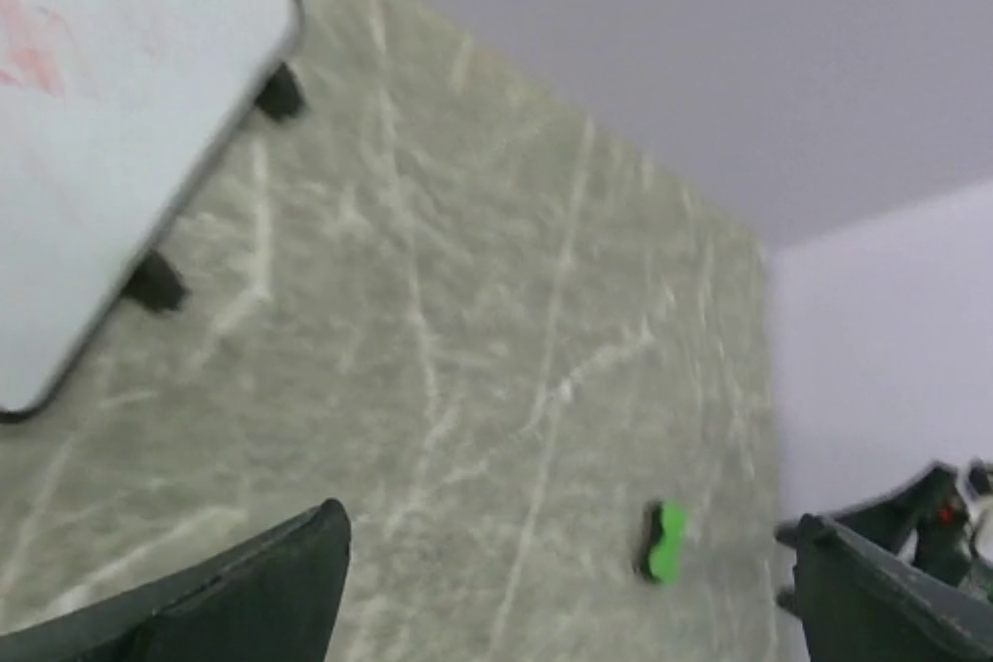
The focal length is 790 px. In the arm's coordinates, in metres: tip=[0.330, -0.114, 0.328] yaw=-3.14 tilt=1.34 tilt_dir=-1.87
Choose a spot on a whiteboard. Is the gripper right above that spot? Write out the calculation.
Whiteboard: pixel (109, 61)
Where the gripper would land: (21, 609)
Offset right in the picture ≈ -0.038 m (measured in the arm's xy plane; from this camera angle, the point appears right of the landing spot)
Offset up in the picture ≈ 0.225 m
Picture right, in the arm's axes = (cos(yaw), sin(yaw)) = (cos(-3.14), sin(-3.14)) = (-1.000, -0.002)
Picture up, in the arm's axes = (-sin(yaw), cos(yaw)) = (0.002, -1.000)
Move = offset right × picture right + offset up × picture up = -0.038 × (-1.000, -0.002) + 0.225 × (0.002, -1.000) = (0.038, -0.225) m
Target = tip + move = (0.330, -0.114) + (0.038, -0.225) = (0.368, -0.339) m
Distance to move = √(0.038² + (-0.225)²) = 0.228 m
Lined up (within 0.02 m)? 0.228 ≥ 0.02, so no
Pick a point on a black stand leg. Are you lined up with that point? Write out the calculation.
Black stand leg: pixel (283, 101)
Where the gripper would land: (21, 609)
Offset right in the picture ≈ 0.061 m
Offset up in the picture ≈ 0.297 m
Picture right, in the arm's axes = (cos(yaw), sin(yaw)) = (cos(-3.14), sin(-3.14)) = (-1.000, -0.002)
Picture up, in the arm's axes = (-sin(yaw), cos(yaw)) = (0.002, -1.000)
Move = offset right × picture right + offset up × picture up = 0.061 × (-1.000, -0.002) + 0.297 × (0.002, -1.000) = (-0.060, -0.297) m
Target = tip + move = (0.330, -0.114) + (-0.060, -0.297) = (0.270, -0.411) m
Distance to move = √((-0.060)² + (-0.297)²) = 0.303 m
Lined up (within 0.02 m)? 0.303 ≥ 0.02, so no
